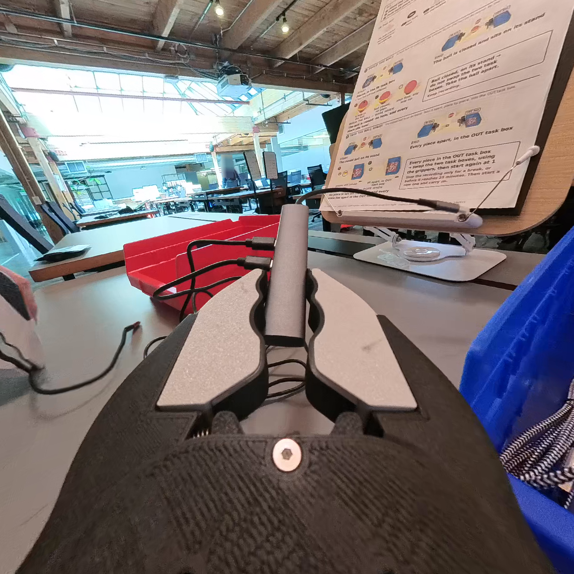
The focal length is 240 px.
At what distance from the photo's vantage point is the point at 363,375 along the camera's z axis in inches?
2.79

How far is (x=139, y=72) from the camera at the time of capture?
13.527ft

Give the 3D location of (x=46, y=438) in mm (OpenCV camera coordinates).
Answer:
(-203, 128, 204)

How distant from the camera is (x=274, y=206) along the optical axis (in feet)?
11.90

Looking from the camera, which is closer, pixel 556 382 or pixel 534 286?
pixel 534 286

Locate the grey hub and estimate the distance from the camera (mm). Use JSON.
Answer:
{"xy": [287, 279], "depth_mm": 132}

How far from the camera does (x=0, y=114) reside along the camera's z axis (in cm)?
338.7

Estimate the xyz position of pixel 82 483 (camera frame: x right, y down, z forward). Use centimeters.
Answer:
(-4.2, 4.0, 4.9)

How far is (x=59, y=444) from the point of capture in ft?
0.65

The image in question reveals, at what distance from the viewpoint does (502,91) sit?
0.29 meters

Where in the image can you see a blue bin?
(528, 357)

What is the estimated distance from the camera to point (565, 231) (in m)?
1.45

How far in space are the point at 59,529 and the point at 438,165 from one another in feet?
1.43

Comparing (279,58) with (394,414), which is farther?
(279,58)

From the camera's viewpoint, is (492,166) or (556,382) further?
(492,166)

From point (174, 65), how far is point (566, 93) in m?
6.13

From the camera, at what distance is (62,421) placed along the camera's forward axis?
21.8cm

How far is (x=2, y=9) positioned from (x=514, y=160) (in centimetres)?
532.7
